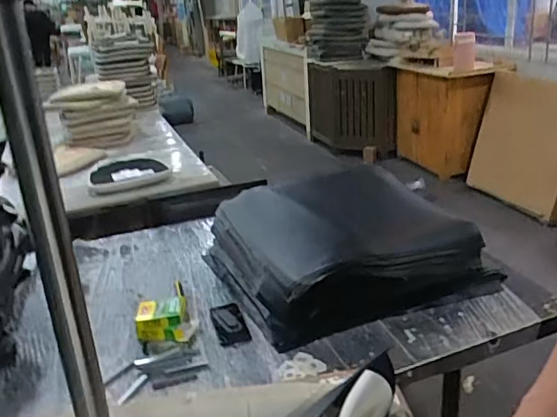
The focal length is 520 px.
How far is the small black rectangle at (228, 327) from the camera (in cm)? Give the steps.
Endpoints: (222, 305), (237, 344)
True size ≈ 11.2 cm
Size in the image = sqrt((237 - 222)^2 + (344 - 305)^2) = 42 px
Distance from the camera = focal length * true size / size in the image = 520 * 11.2 / 42 = 138.7 cm
